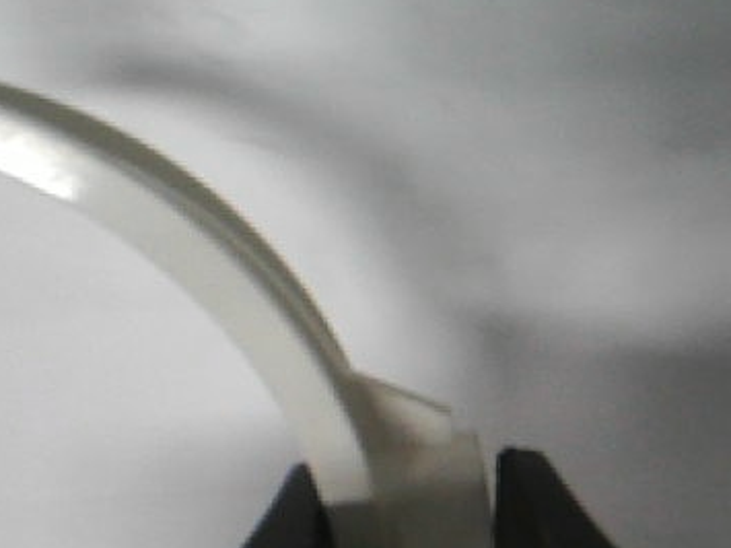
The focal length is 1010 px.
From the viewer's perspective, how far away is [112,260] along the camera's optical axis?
16.1cm

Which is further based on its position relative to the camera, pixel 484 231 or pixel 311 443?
pixel 484 231

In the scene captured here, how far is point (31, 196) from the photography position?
16.1 cm

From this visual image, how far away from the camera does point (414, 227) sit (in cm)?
15.4

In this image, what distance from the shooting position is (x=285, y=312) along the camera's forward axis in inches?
4.10

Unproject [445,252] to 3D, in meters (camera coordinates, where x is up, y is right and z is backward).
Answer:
(0.003, 0.012, -0.153)

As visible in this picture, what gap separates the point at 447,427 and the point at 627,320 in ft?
0.175

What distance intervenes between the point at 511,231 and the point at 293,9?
0.046m

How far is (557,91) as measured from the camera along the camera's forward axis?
14.7cm

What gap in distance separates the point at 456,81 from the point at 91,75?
5.5cm

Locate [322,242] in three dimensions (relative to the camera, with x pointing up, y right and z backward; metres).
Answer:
(0.005, -0.007, -0.156)

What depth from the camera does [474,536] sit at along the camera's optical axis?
0.093 metres

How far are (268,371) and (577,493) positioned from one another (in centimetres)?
7.2

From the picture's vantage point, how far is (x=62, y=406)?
167 mm

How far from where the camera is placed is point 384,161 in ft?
0.500

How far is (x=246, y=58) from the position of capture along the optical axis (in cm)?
15.2

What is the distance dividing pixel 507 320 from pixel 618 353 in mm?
18

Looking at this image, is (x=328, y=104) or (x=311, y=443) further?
(x=328, y=104)

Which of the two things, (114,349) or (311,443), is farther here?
(114,349)

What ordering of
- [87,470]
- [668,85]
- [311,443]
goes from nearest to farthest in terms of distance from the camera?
[311,443] → [668,85] → [87,470]

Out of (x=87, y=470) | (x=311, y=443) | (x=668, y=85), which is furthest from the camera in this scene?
(x=87, y=470)

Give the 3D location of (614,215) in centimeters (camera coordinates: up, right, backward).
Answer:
(0.9, 3.7, -14.9)
